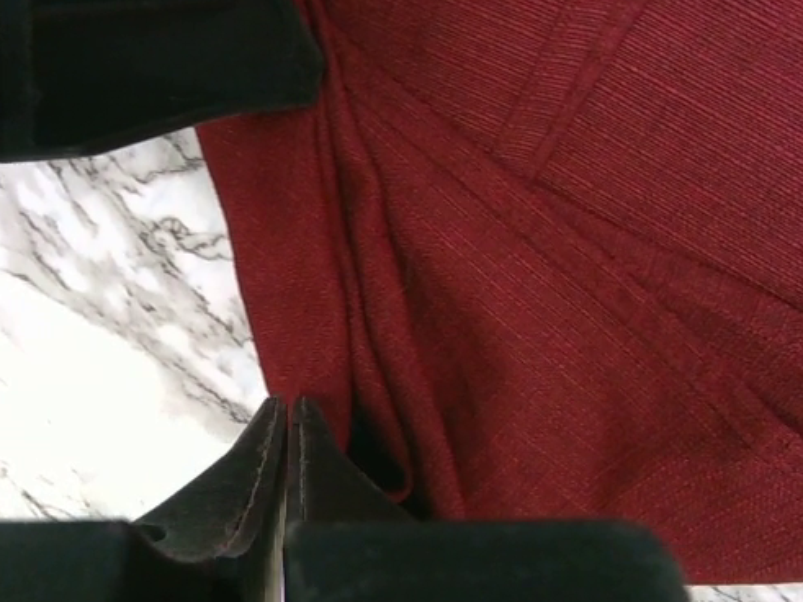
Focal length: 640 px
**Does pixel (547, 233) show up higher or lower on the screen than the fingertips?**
Higher

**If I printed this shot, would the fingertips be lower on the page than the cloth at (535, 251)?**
Yes

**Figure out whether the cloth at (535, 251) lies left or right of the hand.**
Right

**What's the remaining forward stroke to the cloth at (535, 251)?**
0.035 m

